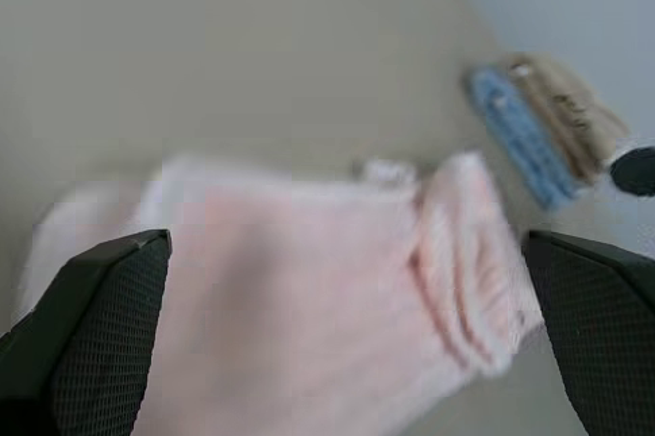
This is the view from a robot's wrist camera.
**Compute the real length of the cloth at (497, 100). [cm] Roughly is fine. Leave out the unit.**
17

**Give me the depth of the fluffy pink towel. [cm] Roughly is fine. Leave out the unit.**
23

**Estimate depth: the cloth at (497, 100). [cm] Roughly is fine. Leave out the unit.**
55

